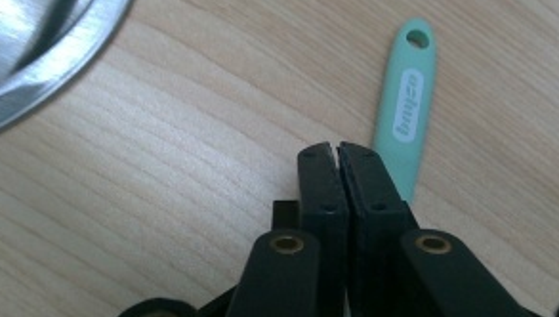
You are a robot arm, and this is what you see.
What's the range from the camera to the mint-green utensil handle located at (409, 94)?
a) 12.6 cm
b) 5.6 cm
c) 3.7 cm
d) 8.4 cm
a
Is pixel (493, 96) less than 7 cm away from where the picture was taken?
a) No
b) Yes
a
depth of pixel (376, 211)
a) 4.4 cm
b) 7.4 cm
b
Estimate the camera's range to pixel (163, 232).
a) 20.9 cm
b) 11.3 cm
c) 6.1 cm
b
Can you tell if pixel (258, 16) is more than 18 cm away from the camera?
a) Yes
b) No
b
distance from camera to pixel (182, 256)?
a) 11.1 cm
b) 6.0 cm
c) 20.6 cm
a
